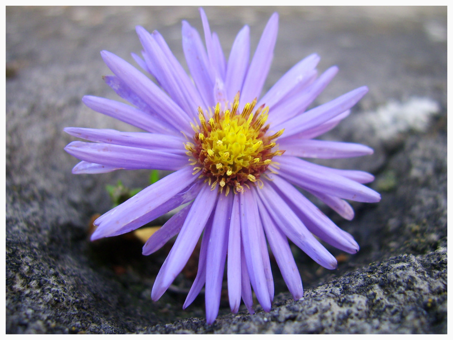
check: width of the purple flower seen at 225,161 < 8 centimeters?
yep

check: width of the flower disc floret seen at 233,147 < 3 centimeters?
yep

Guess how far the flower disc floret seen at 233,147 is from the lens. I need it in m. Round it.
I'd say 0.05 meters.

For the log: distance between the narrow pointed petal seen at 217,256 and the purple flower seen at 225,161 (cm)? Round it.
They're about 1 centimeter apart.

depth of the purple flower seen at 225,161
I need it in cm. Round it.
It's about 5 centimeters away.

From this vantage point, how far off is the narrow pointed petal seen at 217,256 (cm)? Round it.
Roughly 4 centimeters.

